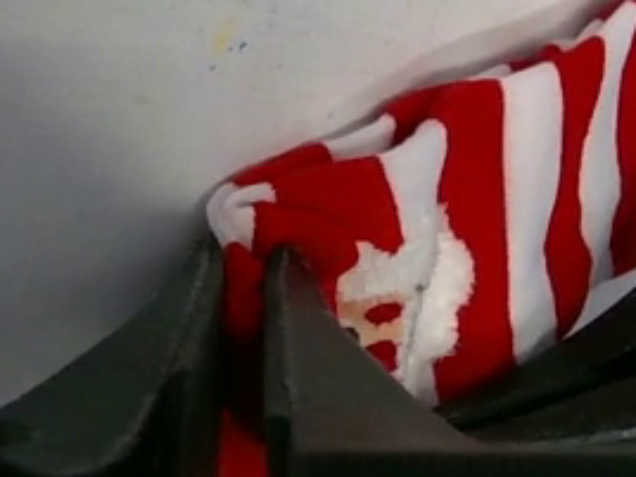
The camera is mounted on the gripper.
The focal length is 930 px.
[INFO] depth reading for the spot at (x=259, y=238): 144 mm
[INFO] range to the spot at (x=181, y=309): 112 mm
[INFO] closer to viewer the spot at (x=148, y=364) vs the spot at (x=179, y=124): the spot at (x=148, y=364)
